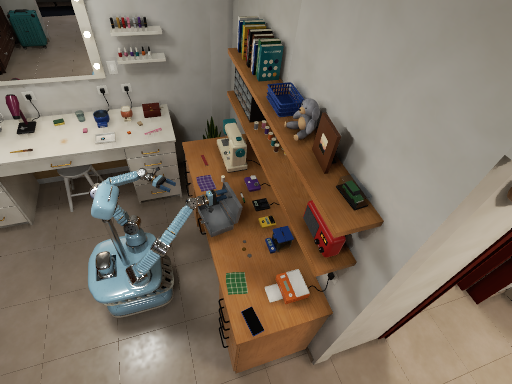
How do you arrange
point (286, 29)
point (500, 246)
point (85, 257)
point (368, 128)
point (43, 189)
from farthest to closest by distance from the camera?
point (43, 189), point (85, 257), point (286, 29), point (500, 246), point (368, 128)

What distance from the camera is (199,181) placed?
94.56 inches

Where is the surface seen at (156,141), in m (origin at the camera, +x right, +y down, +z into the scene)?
(-0.853, -0.433, 2.641)

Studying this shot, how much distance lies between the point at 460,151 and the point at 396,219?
1.221ft

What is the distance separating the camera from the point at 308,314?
5.851 feet

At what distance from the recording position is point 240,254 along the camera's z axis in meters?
2.006

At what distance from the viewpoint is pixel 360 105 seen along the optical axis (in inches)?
49.00

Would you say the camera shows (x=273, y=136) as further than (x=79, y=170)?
No

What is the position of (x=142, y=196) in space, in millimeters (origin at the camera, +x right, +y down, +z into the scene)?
(-1128, 45, 3063)

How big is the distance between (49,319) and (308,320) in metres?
1.998

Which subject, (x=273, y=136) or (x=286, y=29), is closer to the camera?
(x=286, y=29)

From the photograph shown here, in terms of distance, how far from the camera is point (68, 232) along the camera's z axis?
2.886 m

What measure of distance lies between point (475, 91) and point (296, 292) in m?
1.360

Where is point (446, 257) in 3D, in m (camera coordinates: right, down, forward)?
(0.840, 0.289, 1.360)

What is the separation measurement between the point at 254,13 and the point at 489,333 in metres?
3.169

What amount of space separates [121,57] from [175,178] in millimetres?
1136

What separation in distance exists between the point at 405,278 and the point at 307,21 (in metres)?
1.281

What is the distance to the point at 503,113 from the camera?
743 mm

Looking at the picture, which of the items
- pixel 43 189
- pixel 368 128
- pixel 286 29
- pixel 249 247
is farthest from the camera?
pixel 43 189

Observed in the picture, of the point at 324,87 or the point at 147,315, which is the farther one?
the point at 147,315

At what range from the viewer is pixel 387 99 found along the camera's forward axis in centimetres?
109.7

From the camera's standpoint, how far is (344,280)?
5.345 feet

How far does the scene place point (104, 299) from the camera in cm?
208.3
